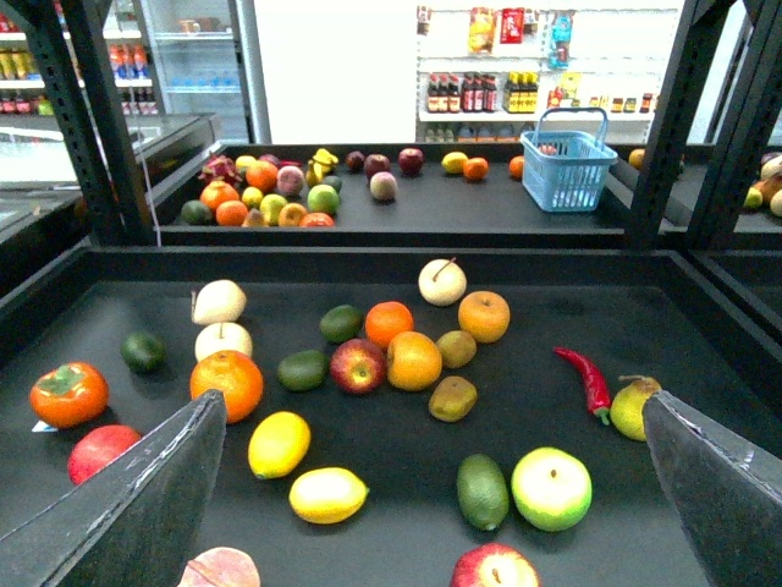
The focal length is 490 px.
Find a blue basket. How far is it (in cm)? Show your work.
Pixel: (570, 164)
Opposite edges: (524, 160), (615, 160)
Size in the image = 615 - 524 = 91 px
Actual size: about 24.7 cm
Distance from the camera = focal length * actual size / size in the image = 490 * 24.7 / 91 = 133.0 cm
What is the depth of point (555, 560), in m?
0.503
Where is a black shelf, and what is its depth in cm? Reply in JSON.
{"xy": [722, 349], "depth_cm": 79.7}
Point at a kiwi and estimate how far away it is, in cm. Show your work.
Pixel: (452, 399)
Opposite edges: (439, 419), (466, 379)
Size in the image = sqrt((466 - 439)^2 + (419 - 379)^2) = 48 px
Actual size: about 6.9 cm
Distance from the camera = focal length * actual size / size in the image = 490 * 6.9 / 48 = 70.4 cm
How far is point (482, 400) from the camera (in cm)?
70.8
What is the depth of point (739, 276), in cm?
100.4
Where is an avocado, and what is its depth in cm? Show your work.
Pixel: (482, 489)
Opposite edges: (478, 454), (487, 531)
Size in the image = sqrt((487 - 478)^2 + (531 - 454)^2) = 78 px
Actual size: about 8.3 cm
Distance from the camera = focal length * actual size / size in the image = 490 * 8.3 / 78 = 52.1 cm
